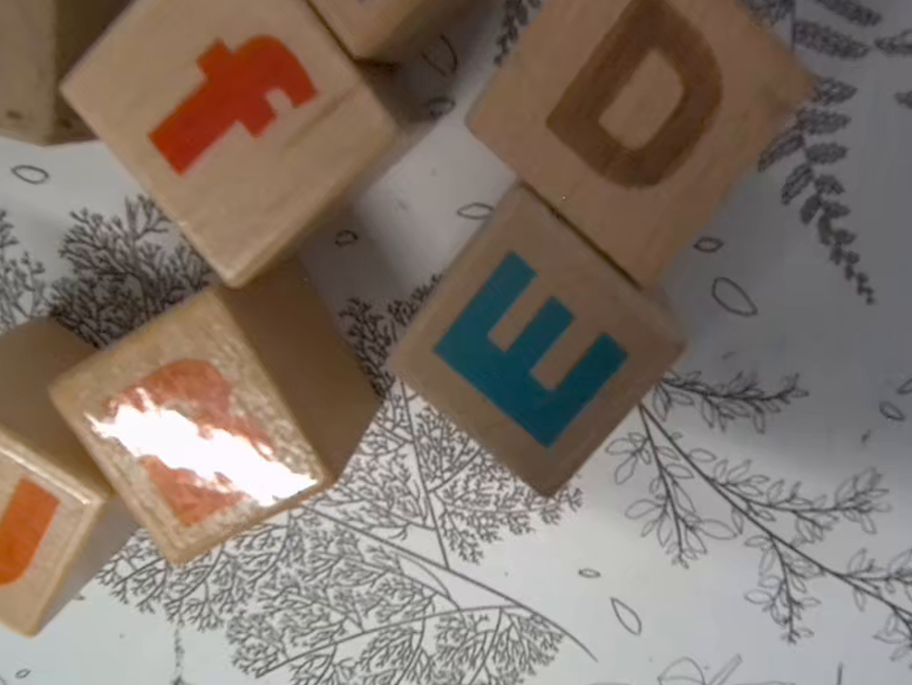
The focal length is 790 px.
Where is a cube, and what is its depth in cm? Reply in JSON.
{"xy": [253, 127], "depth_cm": 9.3}
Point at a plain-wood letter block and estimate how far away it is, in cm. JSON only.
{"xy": [644, 93], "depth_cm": 9.1}
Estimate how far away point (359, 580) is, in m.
0.148
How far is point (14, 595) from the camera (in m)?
0.116
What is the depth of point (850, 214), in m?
0.124
